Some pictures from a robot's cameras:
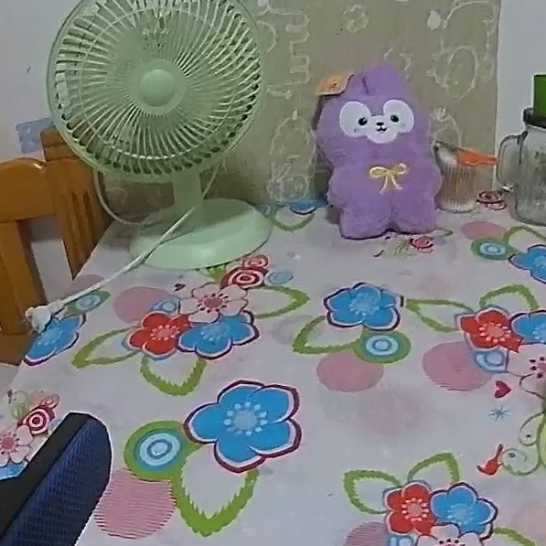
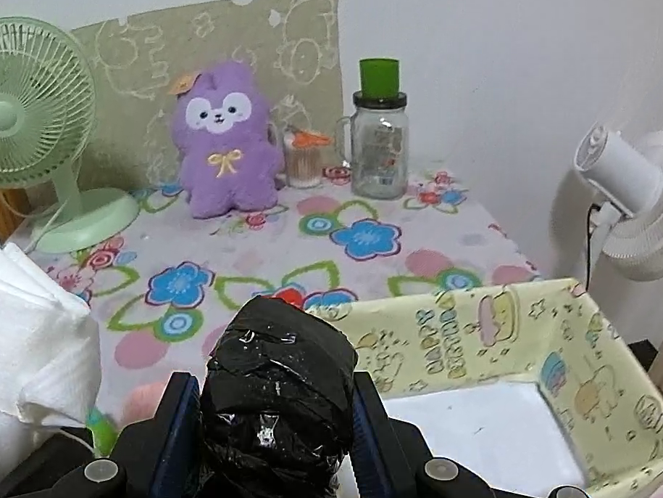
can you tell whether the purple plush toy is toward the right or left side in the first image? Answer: right
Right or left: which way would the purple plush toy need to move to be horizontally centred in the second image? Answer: right
